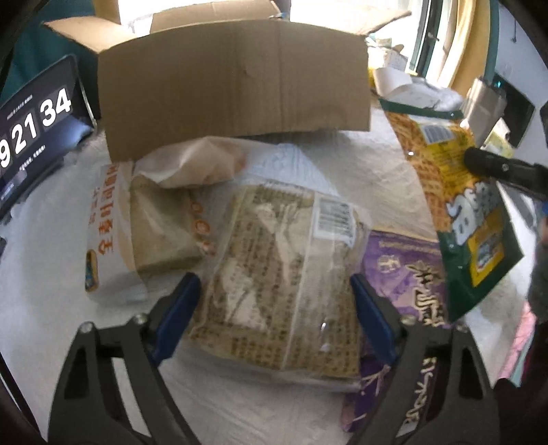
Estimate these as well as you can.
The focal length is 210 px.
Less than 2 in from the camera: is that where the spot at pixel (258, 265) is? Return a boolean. false
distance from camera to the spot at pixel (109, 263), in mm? 97 mm
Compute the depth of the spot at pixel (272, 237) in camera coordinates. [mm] 112 mm
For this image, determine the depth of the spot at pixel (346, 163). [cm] 20 cm
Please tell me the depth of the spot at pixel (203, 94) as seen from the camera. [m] 0.14 m
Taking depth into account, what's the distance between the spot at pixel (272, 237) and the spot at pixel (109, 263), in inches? 4 in
